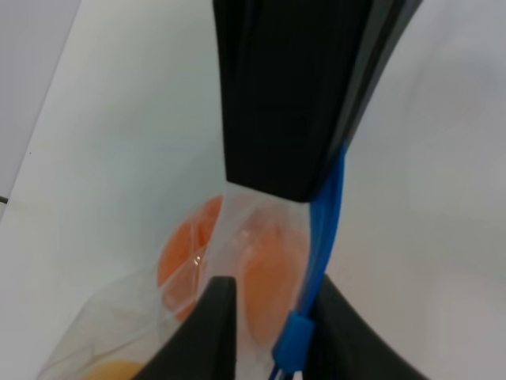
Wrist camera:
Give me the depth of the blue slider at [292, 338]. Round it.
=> The camera is 11 cm from the blue slider at [292, 338].
